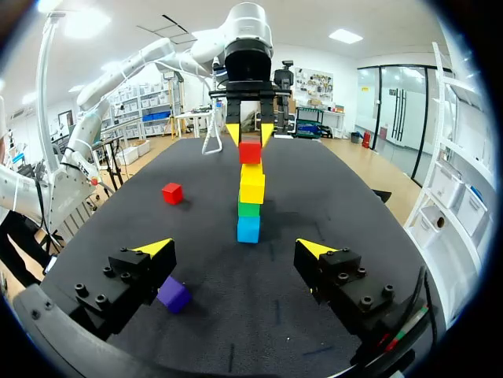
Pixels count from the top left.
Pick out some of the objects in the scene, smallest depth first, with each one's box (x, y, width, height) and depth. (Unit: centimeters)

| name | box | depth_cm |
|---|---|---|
| purple cube | [157, 276, 35, 37] | 12.8 |
| yellow cube | [240, 174, 25, 30] | 20.4 |
| blue cube | [237, 217, 23, 26] | 22.0 |
| green cube | [238, 202, 22, 15] | 23.0 |
| yellow cube | [240, 162, 23, 15] | 23.7 |
| white storage bin | [117, 146, 21, 19] | 250.3 |
| white storage bin | [138, 140, 12, 17] | 292.2 |

